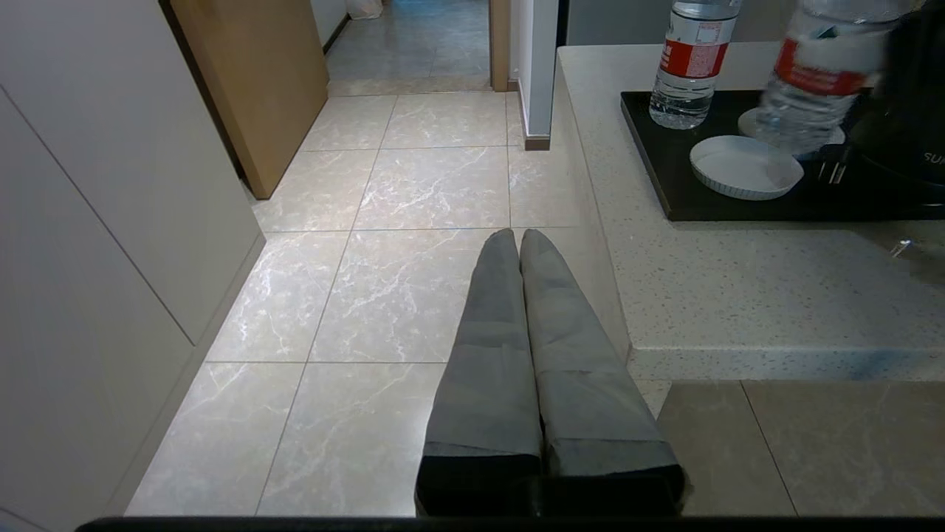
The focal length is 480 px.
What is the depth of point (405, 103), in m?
2.798
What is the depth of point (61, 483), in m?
0.935
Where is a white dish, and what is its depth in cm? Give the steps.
Position in the image: (746, 166)
Endpoints: (692, 149), (792, 187)
Apparent span = sqrt((792 - 692)^2 + (187 - 149)^2) = 107 px
Physical span ≈ 10.0 cm
Depth = focal length * physical span / apparent span = 480 * 10.0 / 107 = 44.9 cm
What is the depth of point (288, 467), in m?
1.168
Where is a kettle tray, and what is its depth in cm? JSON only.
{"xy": [739, 211], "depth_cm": 43.9}
